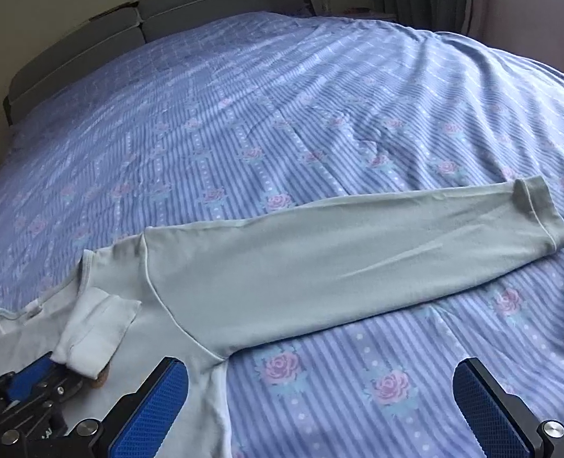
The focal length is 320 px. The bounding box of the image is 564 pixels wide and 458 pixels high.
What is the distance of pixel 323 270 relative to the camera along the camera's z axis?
218 millimetres

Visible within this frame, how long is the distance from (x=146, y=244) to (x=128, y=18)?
1811 mm

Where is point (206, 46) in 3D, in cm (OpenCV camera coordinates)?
(-31.6, -73.2, 111.6)

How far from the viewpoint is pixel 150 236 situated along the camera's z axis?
264 millimetres

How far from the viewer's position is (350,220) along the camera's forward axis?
245mm

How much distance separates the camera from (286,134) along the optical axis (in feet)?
1.166

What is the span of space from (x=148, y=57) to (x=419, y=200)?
1307 millimetres

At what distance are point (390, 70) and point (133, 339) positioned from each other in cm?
50.9

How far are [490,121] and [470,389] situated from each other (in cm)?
34.2

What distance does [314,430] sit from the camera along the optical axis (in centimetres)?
14.9

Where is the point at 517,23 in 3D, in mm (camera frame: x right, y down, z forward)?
(1032, -1015, 970)

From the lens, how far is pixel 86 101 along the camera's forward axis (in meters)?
1.028

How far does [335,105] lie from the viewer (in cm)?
39.1

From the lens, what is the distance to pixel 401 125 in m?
0.324

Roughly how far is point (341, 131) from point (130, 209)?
0.239m

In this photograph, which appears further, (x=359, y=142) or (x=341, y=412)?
(x=359, y=142)

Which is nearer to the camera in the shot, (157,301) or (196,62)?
(157,301)

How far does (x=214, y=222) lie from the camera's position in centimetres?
26.8

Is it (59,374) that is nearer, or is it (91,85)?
(59,374)

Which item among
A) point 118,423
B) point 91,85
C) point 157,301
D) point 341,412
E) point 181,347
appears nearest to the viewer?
point 118,423

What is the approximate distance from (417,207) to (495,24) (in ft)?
5.321

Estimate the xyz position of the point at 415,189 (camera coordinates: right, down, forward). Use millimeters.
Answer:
(112, -35, 256)

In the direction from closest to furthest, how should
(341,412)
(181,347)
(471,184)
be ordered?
(341,412)
(181,347)
(471,184)
